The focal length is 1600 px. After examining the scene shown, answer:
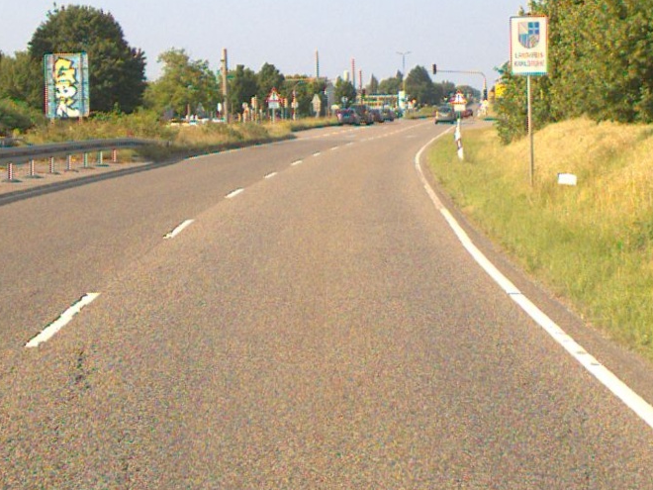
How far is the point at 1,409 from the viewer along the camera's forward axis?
8204mm

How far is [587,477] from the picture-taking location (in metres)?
7.03

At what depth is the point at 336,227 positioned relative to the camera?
21.0 meters

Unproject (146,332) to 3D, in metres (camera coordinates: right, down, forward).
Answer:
(-1.24, 0.57, 11.08)

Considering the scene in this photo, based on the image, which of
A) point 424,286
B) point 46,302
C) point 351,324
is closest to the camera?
point 351,324

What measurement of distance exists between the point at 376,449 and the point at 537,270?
8082 mm

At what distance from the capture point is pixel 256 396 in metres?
8.73

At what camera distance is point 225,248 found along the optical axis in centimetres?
1768

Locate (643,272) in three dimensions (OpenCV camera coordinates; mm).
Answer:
(2650, 219, 13493)

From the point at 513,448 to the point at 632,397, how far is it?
5.30 feet

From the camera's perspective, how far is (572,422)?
8213 mm

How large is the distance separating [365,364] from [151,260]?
22.1ft

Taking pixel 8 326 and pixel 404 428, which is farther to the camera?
pixel 8 326

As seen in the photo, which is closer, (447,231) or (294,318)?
(294,318)

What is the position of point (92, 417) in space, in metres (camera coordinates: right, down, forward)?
(-1.17, 0.81, 8.02)

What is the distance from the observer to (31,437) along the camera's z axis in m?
7.58

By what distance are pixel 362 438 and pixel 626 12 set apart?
28.6m

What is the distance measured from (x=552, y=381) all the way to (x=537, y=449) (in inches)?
75.3

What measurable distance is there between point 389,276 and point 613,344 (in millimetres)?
4414

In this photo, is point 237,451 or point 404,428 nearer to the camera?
point 237,451

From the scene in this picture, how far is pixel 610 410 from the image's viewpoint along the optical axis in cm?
845

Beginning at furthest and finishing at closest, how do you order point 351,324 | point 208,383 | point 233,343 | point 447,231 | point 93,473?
1. point 447,231
2. point 351,324
3. point 233,343
4. point 208,383
5. point 93,473

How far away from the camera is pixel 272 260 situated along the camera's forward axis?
649 inches
